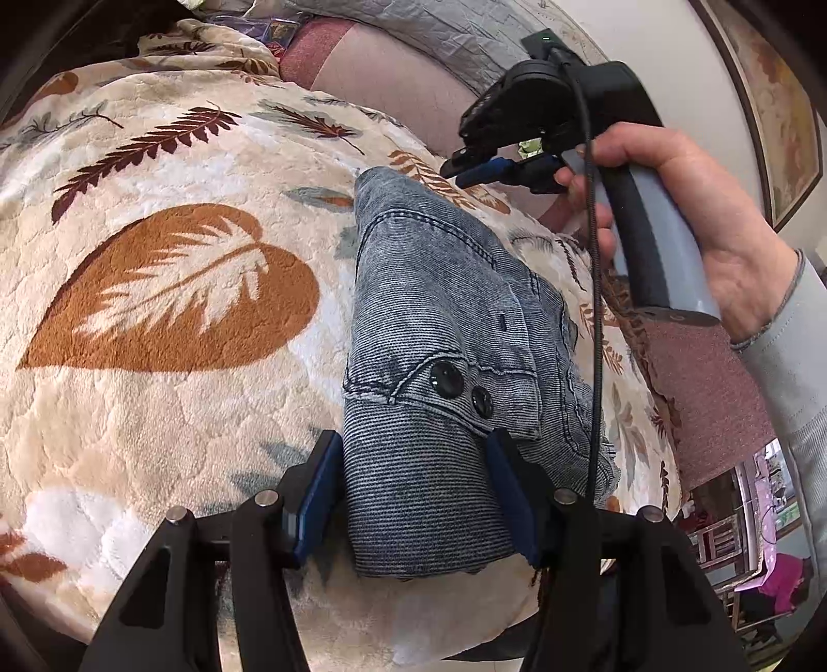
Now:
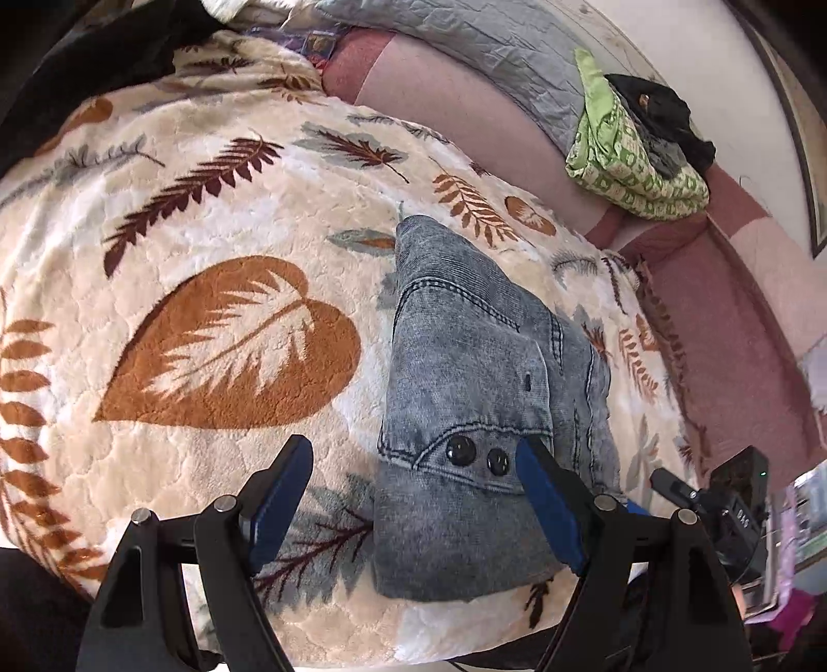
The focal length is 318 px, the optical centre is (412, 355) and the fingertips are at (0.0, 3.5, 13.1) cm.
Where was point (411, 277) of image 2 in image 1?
[374, 214]
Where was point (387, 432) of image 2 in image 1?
[355, 365]
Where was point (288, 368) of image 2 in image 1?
[238, 307]
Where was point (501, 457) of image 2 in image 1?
[485, 396]
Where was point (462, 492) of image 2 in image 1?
[452, 431]
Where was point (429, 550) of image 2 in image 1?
[422, 504]
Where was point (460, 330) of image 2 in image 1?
[430, 258]
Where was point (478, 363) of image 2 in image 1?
[449, 296]
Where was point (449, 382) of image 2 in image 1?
[425, 305]
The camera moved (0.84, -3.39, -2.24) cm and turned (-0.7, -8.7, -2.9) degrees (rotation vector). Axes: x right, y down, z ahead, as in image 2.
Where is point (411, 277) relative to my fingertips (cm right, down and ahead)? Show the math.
Match in image 1: (374, 214)
Lens distortion: too large to triangulate
Estimated depth: about 18.5 cm
Right of the camera = (x - centre x) * depth / focal length = (411 - 412) * 18.5 / 318 = -0.1 cm
Down from the camera = (y - centre y) * depth / focal length = (277 - 355) * 18.5 / 318 = -4.5 cm
Offset = (right, down, depth) - fingertips = (-0.1, -4.5, 18.5) - (0.0, 3.5, 13.1) = (-0.1, -8.0, 5.4) cm
Between the fingers? no
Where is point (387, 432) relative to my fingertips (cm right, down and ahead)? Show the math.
Match in image 1: (355, 365)
Lens distortion: small
With the camera's turn undone = (355, 365) rotated by (0.7, 8.7, 2.9) degrees = (404, 359)
Parallax in y = 359 - 432 = -73 px
Pixels from centre = 359 - 355 = 4 px
Depth = (focal length * move down - pixels from centre * move ahead) / parallax = (318 * (-3.39) - 4 * (-2.24)) / (-73) = (-1078.02 - (-8.96)) / (-73) = -1069.06 / (-73) = 14.6 cm
Right of the camera = (x - centre x) * depth / focal length = (387 - 412) * 14.6 / 318 = -1.1 cm
Down from the camera = (y - centre y) * depth / focal length = (432 - 355) * 14.6 / 318 = 3.5 cm
Offset = (right, down, depth) - fingertips = (-1.1, 3.5, 14.6) - (0.0, 3.5, 13.1) = (-1.1, 0.0, 1.5) cm
Between the fingers? no
